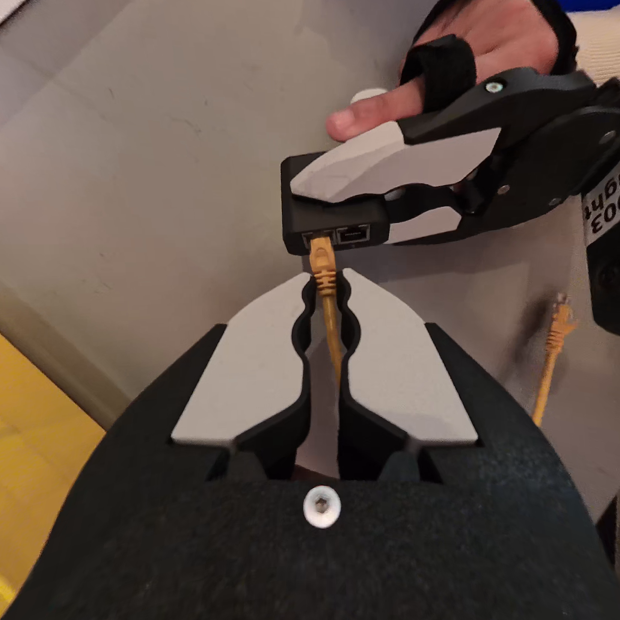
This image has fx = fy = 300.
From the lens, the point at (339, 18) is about 23cm away.
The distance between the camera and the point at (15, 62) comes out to 24cm.
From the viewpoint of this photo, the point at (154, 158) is 23cm away.
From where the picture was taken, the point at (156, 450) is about 6cm away.
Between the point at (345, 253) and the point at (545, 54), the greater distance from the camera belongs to the point at (345, 253).
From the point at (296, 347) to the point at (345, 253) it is 14cm.
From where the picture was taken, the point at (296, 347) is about 9cm away.
